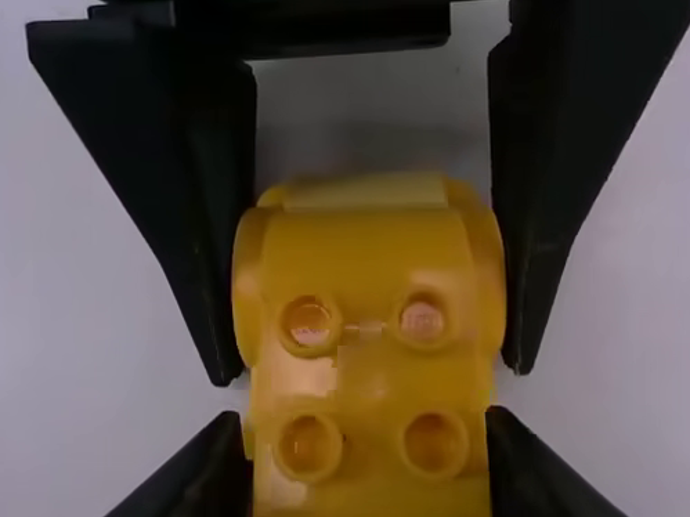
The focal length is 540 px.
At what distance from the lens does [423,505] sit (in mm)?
79

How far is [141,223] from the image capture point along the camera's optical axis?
101 millimetres

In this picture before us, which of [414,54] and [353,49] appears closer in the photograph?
[353,49]

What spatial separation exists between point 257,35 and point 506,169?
0.059m

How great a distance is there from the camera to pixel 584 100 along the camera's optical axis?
82 mm

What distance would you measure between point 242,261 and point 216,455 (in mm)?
32

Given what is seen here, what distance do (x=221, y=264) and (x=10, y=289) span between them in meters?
0.073

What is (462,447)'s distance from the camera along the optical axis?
7.8cm

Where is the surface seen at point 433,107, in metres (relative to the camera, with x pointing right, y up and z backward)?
(0.025, 0.043, -0.154)

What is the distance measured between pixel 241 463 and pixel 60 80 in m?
0.069

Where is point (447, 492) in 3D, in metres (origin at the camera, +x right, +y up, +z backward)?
(0.015, -0.034, -0.079)

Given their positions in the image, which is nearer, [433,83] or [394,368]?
[394,368]

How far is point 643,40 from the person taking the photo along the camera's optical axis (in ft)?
0.252

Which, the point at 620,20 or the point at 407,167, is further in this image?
the point at 407,167

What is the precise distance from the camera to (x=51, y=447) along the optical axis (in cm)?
13.4

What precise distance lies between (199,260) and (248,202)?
1.27 inches

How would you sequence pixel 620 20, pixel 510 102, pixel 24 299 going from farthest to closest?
pixel 24 299 > pixel 510 102 > pixel 620 20

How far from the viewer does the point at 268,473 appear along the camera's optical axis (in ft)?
0.268

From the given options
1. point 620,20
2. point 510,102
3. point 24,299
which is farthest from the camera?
point 24,299

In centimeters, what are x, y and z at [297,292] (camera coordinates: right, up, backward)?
(-0.7, -0.5, -8.4)

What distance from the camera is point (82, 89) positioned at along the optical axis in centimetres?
8.6

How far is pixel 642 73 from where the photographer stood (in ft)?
0.260
